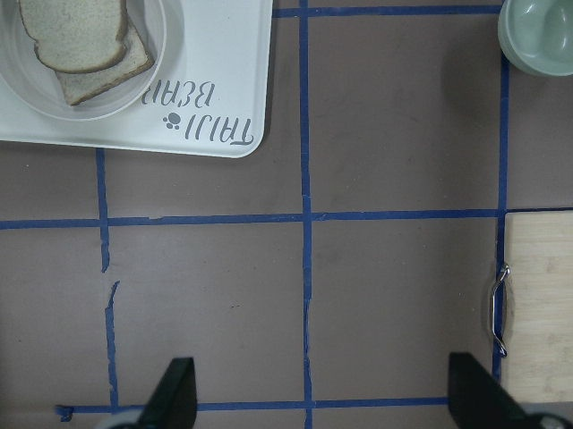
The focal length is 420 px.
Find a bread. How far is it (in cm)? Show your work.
Pixel: (78, 35)
Endpoints: (29, 36), (124, 36)
Size in the image = 124 − 29 = 95 px
Physical size ≈ 9.8 cm
Distance from the camera = focal length × physical size ÷ size in the image = 420 × 9.8 ÷ 95 = 43.3 cm
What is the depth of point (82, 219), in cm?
49.9
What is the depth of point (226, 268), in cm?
50.8
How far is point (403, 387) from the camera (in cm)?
52.6
